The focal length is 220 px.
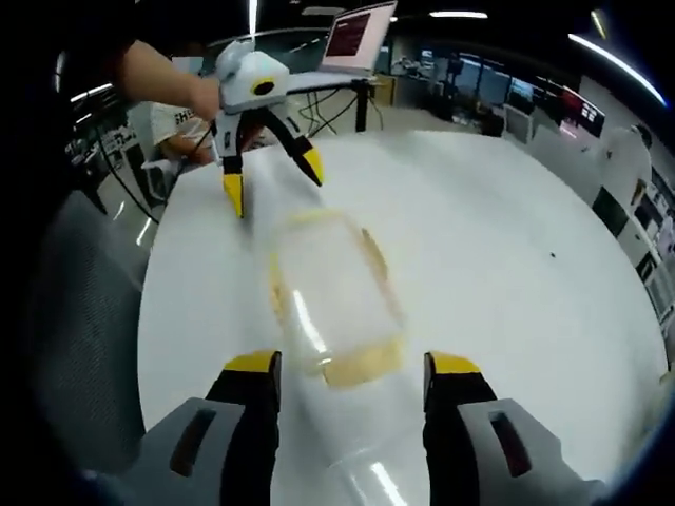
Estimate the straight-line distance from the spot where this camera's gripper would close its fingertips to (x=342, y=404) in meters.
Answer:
0.064

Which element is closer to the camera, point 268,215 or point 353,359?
point 353,359

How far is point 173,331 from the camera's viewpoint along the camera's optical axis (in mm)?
172

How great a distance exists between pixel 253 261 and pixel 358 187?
0.635 ft

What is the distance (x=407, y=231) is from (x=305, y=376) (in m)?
0.203

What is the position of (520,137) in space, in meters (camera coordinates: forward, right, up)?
(1.332, 1.572, 1.072)

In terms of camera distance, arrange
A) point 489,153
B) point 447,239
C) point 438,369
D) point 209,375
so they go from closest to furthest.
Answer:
point 438,369, point 209,375, point 447,239, point 489,153

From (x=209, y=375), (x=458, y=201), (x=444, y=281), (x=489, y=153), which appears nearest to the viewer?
(x=209, y=375)

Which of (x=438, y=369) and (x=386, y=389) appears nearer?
(x=438, y=369)

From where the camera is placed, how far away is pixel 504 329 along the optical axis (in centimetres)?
18.4

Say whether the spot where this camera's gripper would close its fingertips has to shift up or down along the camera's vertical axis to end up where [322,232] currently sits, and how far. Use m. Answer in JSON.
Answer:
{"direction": "up", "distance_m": 0.084}

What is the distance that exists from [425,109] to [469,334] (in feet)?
17.384

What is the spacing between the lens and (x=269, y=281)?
0.218 m

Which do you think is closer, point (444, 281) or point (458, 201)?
point (444, 281)

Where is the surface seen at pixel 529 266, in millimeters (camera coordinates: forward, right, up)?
(240, 264, -14)

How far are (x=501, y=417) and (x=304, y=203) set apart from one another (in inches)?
12.05

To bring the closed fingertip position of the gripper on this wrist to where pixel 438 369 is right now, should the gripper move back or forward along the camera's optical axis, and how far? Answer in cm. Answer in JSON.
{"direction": "back", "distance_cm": 4.7}

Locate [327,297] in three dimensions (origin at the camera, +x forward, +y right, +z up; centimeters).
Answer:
(20.8, -1.7, -3.9)

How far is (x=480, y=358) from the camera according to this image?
6.54 inches

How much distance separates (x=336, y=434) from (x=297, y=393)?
0.151ft

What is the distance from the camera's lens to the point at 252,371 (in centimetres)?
8.4

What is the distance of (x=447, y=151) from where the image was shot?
47.3 centimetres

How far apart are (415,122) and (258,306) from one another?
402.3cm

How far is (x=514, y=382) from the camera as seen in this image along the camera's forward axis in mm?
146

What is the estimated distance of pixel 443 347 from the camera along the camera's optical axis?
177 millimetres

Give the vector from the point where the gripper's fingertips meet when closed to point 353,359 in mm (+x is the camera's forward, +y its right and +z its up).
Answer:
(42, -5, -29)

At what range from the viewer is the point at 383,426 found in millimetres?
134
